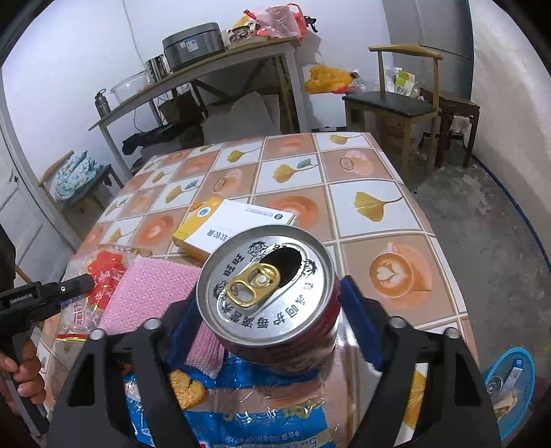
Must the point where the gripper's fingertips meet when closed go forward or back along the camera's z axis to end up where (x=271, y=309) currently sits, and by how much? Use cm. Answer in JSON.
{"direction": "back", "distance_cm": 4.9}

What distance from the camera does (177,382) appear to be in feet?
0.397

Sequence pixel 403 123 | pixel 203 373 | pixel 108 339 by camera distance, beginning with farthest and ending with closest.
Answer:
pixel 403 123 > pixel 203 373 > pixel 108 339

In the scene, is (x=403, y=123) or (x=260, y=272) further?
(x=403, y=123)

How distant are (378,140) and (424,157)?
33.1 cm

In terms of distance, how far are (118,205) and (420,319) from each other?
55.2 cm

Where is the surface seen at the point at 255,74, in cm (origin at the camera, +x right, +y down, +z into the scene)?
(-13.6, -119.7, 134.6)

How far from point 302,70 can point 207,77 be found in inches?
34.18

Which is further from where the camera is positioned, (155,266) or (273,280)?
(155,266)

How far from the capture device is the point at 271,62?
124.3 centimetres

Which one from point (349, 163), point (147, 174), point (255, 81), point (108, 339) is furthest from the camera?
point (255, 81)

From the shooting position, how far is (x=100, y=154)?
114.5 centimetres

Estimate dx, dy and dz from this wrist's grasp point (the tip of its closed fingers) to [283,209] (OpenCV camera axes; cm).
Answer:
(1.2, -5.8, 12.1)

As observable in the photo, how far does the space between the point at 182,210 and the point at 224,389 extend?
0.835ft

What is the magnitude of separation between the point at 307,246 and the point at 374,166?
242mm

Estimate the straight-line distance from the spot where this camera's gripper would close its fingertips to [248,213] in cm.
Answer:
9.8

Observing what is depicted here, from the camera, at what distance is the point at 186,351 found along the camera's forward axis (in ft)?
0.239

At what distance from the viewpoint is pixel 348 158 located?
0.300m

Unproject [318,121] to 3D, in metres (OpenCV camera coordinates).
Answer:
(0.351, -0.809, 1.452)

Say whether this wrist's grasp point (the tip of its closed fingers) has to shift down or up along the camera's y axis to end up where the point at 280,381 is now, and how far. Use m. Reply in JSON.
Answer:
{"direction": "down", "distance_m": 0.070}

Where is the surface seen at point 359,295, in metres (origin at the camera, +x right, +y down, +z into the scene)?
(0.039, 0.031, 0.088)

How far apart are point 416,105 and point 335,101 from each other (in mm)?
776

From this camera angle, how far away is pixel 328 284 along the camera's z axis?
83mm

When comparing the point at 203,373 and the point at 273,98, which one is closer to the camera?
the point at 203,373

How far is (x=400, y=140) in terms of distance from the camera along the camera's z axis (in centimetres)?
107.7

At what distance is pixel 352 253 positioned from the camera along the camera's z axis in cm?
18.4

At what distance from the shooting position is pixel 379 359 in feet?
0.189
